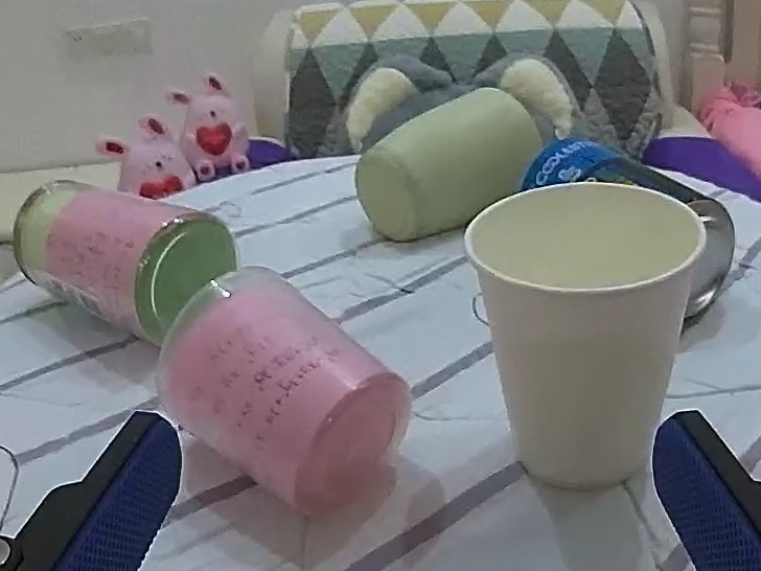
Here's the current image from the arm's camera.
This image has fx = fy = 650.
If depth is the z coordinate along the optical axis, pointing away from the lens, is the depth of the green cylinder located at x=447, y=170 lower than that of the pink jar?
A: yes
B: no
B
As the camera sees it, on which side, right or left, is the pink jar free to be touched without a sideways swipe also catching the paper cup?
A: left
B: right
A
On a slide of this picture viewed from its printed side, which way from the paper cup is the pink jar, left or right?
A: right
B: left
B
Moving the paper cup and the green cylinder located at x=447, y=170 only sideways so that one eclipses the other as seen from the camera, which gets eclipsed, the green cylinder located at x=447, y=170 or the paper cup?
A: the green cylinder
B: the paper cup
A
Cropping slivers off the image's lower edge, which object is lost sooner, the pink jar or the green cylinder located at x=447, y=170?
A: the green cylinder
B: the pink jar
B
